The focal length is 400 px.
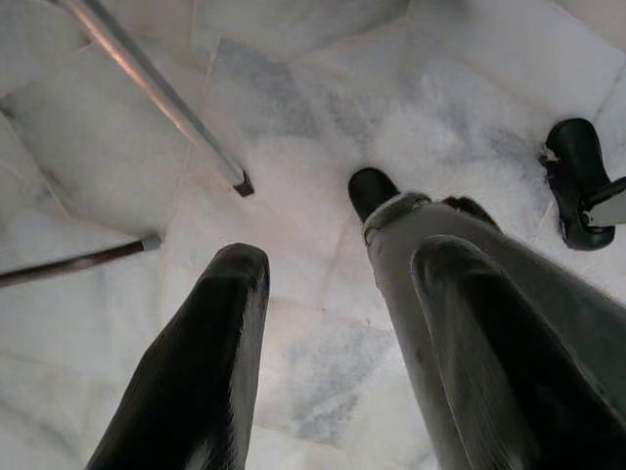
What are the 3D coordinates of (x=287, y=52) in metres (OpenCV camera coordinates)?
(-0.044, -0.266, 0.577)

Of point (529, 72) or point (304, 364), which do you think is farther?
point (304, 364)

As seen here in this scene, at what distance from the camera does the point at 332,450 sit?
0.715m

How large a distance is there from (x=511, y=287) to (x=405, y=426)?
0.710 m

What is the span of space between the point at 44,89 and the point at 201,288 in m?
0.706

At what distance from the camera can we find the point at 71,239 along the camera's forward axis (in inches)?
25.94

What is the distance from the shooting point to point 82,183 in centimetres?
63.7

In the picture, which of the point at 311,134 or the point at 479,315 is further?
the point at 311,134

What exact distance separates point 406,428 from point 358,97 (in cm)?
55.9

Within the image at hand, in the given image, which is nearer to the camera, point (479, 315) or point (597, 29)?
point (479, 315)

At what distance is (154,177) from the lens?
62.6 centimetres

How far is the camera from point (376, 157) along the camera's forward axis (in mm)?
601

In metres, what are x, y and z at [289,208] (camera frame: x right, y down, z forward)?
(-0.044, -0.042, 0.623)

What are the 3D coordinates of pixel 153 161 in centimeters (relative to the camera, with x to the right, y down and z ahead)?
(-25.6, -11.6, 62.1)

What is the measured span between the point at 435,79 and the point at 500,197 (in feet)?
0.654

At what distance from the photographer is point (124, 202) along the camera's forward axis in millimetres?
638

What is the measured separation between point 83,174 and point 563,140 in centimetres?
73.1

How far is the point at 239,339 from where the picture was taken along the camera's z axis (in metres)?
0.065

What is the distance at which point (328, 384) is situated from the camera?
0.685 m

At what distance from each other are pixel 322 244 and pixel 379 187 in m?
0.128

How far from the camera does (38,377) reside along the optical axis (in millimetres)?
727
